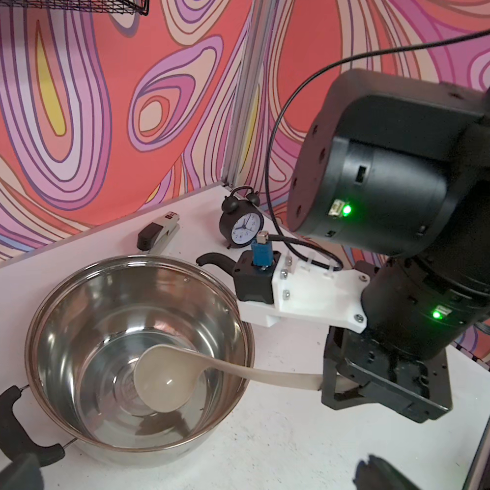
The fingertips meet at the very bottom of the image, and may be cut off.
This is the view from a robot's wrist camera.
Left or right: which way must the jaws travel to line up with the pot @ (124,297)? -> left
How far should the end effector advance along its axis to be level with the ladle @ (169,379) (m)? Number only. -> 0.242
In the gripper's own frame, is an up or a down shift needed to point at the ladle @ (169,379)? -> down
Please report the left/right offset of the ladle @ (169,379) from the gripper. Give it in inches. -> left: 1.4
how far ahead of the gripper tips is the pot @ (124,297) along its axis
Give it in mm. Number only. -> 361
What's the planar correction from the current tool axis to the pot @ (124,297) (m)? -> left: 0.110 / down: 0.138
